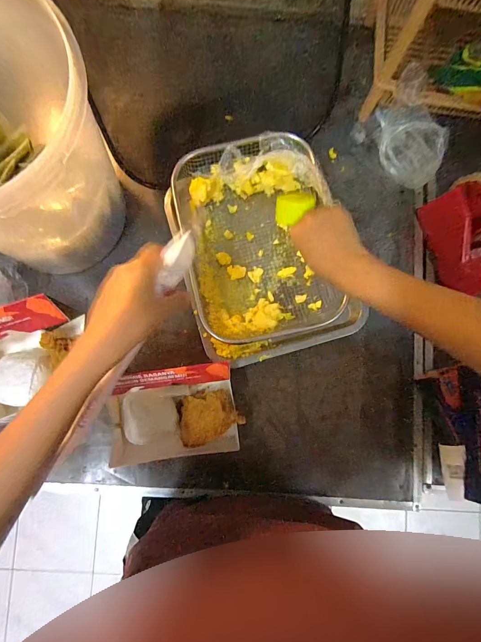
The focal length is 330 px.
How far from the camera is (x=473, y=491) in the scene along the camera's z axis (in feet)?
1.33

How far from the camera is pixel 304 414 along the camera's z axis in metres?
0.50

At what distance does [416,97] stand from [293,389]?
462 mm

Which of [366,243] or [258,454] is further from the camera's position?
[366,243]

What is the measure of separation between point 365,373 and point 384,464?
0.461 ft

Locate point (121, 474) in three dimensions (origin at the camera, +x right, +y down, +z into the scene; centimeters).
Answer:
(-18.1, 23.5, 45.6)

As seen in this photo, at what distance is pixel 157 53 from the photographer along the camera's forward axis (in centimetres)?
65.6

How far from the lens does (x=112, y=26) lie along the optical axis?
61.0 cm

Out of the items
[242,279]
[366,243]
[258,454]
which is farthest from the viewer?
[366,243]

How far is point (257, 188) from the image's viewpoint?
55.4 cm

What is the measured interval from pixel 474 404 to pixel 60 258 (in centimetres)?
60.6

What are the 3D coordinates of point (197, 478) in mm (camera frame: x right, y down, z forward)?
(-66, 243, 464)

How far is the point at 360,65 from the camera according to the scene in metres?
0.63

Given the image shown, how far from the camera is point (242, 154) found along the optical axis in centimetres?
52.5

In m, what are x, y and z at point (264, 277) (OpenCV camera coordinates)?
(0.036, -0.064, 0.536)

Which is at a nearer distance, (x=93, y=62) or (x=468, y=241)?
(x=468, y=241)

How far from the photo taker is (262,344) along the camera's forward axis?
0.51 m

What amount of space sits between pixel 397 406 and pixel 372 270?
25.0 cm

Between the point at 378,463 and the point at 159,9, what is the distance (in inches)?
32.51

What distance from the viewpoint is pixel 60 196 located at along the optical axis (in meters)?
0.45

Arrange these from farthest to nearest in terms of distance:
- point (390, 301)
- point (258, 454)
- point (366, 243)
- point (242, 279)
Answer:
point (366, 243) > point (242, 279) > point (258, 454) > point (390, 301)

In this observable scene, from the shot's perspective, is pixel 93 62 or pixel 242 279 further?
pixel 93 62

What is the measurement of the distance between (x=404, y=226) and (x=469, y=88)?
199 millimetres
